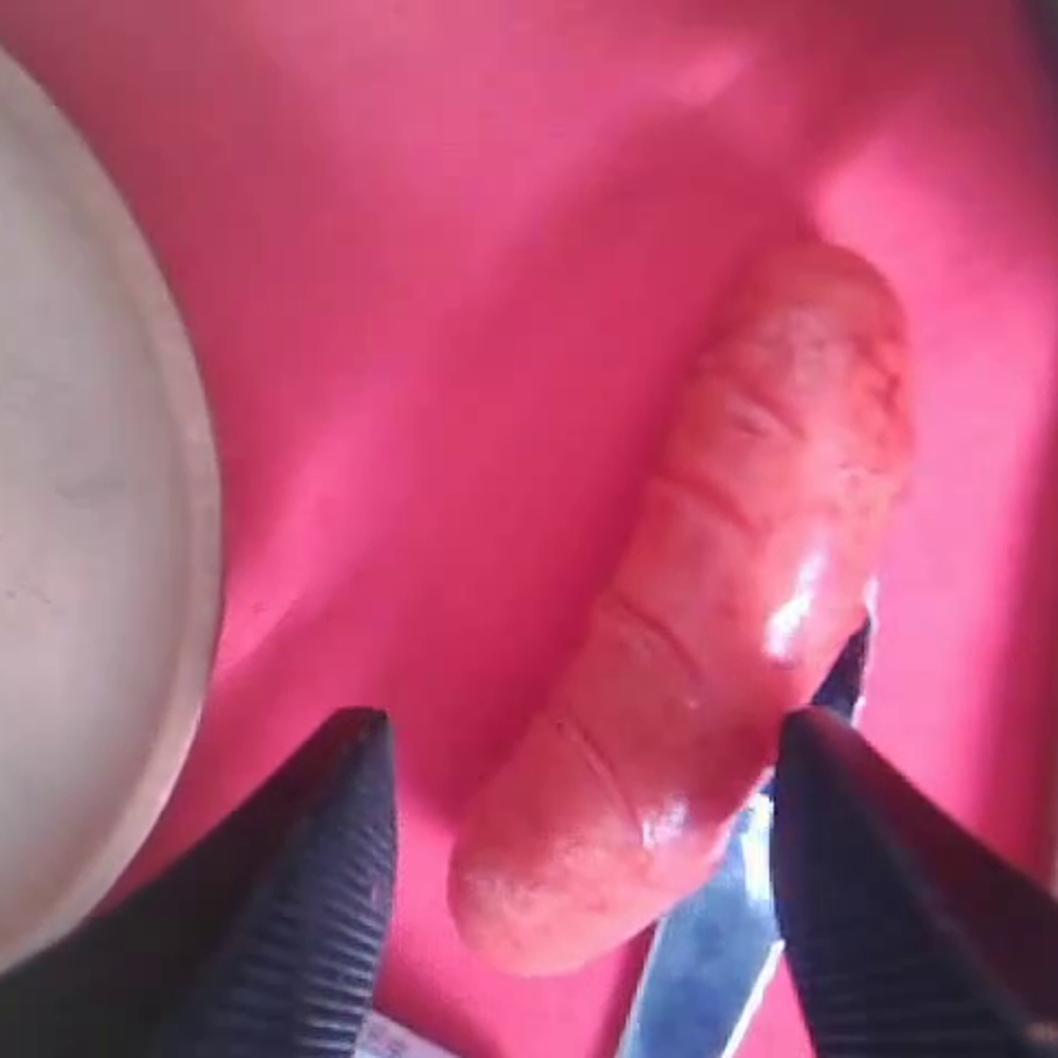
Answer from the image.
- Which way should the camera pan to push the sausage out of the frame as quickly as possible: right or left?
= left
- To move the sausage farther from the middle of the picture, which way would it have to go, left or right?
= right
